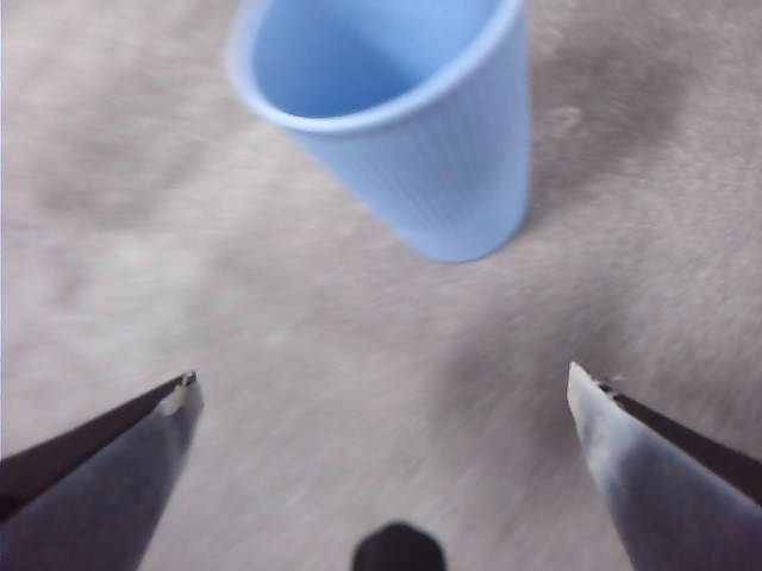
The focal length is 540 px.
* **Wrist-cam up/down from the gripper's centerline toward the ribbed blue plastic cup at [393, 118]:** up
